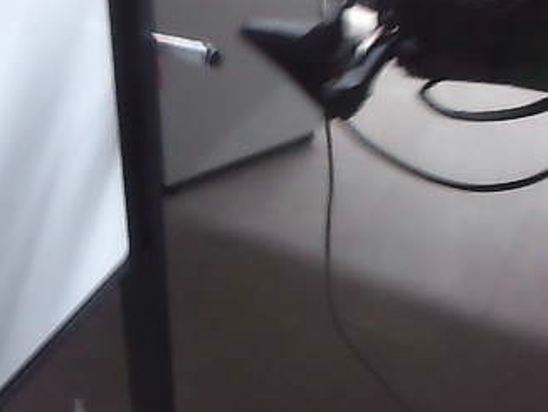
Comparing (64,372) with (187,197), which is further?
(187,197)

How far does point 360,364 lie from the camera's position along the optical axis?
1.428 m

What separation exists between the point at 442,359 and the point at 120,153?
1.021 metres

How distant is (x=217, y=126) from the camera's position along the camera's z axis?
1.802 metres

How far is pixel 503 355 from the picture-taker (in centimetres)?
146.0

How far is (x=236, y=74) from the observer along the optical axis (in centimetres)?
174.4

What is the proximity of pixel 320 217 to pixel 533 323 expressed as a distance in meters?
0.500

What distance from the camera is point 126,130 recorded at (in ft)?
1.858

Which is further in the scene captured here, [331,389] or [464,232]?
[464,232]

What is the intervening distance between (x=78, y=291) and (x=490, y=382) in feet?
3.353

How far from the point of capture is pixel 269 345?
4.764ft

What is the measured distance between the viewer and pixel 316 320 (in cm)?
151.1

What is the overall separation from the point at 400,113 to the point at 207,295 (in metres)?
0.903

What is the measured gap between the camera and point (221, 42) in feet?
5.464

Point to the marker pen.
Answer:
(185, 49)

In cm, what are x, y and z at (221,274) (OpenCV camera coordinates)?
(-11.2, 14.5, 160.4)

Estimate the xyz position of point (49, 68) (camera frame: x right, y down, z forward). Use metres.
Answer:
(-0.140, -0.086, 0.464)

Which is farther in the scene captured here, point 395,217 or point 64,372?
point 395,217
